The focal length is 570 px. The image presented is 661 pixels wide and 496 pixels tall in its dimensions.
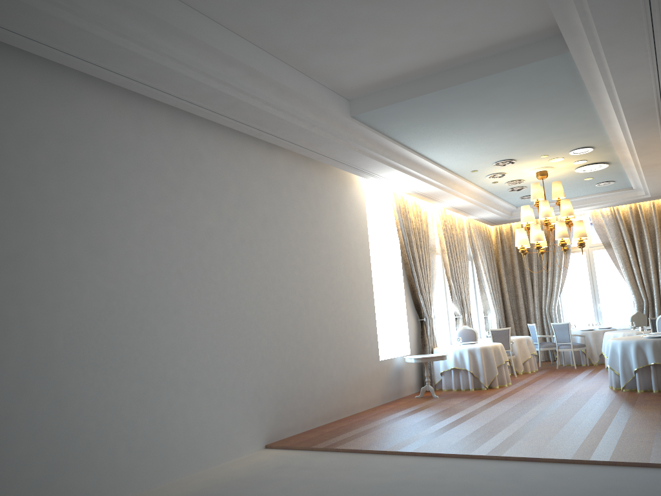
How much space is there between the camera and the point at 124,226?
5971 mm

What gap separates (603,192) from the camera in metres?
14.8

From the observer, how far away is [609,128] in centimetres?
934

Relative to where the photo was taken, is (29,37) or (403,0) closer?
(29,37)

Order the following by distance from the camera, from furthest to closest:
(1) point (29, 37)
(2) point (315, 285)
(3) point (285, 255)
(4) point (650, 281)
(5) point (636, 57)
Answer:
(4) point (650, 281) > (2) point (315, 285) > (3) point (285, 255) > (5) point (636, 57) > (1) point (29, 37)

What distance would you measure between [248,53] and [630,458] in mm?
5540

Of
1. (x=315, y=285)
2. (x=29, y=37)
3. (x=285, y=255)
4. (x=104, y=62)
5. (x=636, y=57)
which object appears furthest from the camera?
(x=315, y=285)

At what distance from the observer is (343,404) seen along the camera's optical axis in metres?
9.11

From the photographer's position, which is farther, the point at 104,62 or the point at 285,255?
the point at 285,255

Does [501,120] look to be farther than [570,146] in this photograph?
No

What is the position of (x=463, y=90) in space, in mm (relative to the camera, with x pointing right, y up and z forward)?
(1717, 2035, 7411)

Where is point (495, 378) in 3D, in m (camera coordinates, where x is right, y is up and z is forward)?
(3.24, -2.55, 11.23)

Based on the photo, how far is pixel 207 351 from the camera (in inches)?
265

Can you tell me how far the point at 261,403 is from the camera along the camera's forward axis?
292 inches

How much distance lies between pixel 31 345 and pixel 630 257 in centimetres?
1476

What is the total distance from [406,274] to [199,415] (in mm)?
6358

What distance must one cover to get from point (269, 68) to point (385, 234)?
6.14 m

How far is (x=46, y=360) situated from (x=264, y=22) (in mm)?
3854

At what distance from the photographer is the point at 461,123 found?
863 cm

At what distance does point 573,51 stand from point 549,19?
18.8 inches

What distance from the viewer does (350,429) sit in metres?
7.99

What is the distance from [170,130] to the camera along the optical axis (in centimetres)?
672

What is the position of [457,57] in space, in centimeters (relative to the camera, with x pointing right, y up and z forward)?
(156, 232, 699)
